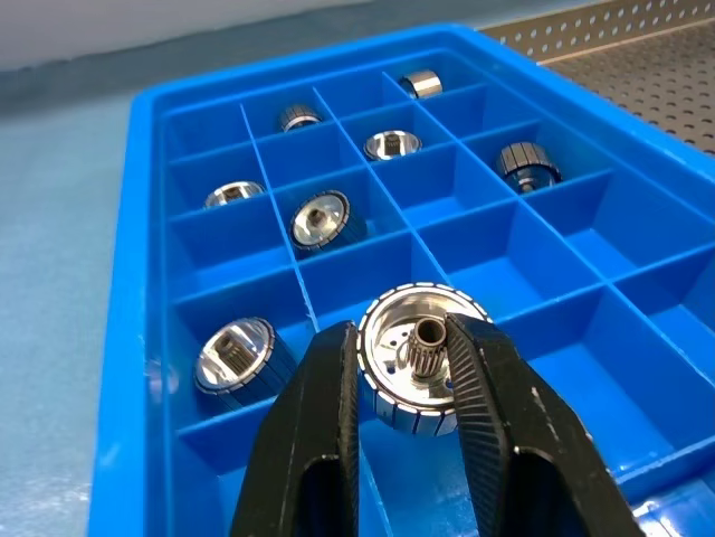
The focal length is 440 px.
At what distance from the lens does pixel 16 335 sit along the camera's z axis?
0.208 meters

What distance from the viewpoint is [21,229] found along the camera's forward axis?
26.4 centimetres

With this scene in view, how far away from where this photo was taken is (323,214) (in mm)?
201

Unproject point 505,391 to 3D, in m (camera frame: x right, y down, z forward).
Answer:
(0.024, 0.019, 0.070)

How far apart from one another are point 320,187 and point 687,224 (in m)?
0.153

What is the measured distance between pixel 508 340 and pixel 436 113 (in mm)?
213

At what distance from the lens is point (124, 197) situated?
0.175 metres

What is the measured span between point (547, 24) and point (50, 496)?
0.484 meters

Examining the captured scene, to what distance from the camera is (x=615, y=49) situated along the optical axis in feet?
1.378

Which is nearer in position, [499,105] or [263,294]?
[263,294]

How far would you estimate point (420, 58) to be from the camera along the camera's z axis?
0.293 meters

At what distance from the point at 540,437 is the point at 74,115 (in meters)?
0.443

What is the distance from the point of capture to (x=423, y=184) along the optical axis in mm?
233

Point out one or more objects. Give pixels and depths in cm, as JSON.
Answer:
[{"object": "flanged roller", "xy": [423, 356], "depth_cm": 11.1}]

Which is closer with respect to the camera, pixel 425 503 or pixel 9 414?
pixel 425 503

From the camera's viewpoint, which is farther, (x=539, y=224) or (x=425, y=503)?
(x=539, y=224)

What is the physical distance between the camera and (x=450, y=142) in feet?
0.731

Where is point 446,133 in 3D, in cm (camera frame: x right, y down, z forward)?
(4.6, -7.3, 22.8)
